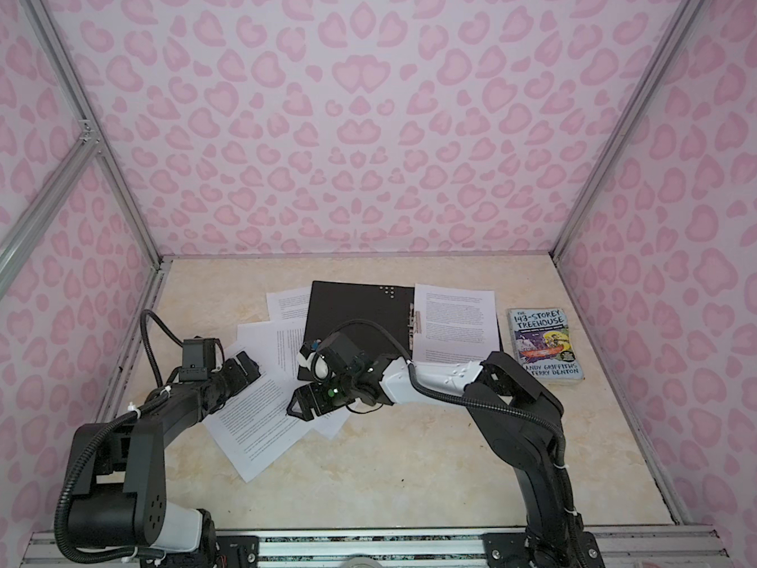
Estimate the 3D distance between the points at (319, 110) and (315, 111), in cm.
1.0
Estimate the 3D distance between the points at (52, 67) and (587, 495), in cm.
134.2
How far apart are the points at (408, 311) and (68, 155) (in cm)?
84.5
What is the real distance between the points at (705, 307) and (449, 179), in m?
0.592
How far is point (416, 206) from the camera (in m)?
1.141
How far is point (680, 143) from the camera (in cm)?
84.1
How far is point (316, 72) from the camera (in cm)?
89.2
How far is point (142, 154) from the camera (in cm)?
101.5
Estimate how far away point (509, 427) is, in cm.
51.5
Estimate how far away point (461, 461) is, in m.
0.861
